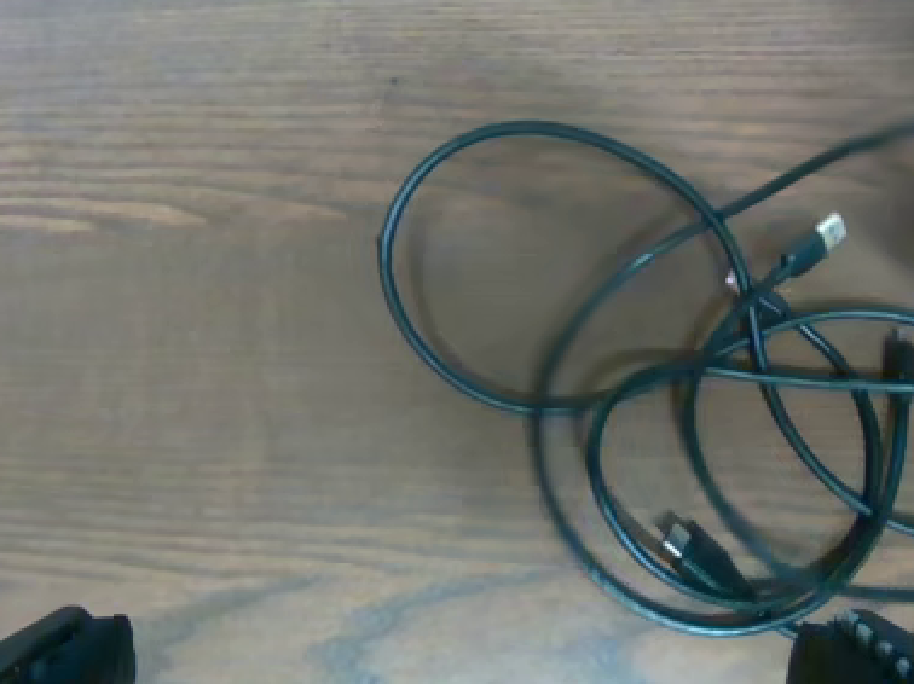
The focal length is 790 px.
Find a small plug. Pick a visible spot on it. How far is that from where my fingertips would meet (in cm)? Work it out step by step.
Where the fingertips would meet: pixel (459, 658), depth: about 9.5 cm
Small plug: pixel (700, 559), depth: about 34.3 cm
Forward = object depth - fingertip depth = 34.3 - 9.5 = 24.8 cm
Right of the fingertips: about 10.2 cm
Down from the fingertips: about 4.5 cm
Distance = sqrt(forward^2 + right^2 + down^2) = sqrt(24.8^2 + 10.2^2 + 4.5^2) = 27.2 cm
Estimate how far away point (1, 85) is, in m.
0.443
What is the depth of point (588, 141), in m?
0.407
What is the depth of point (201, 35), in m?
0.445
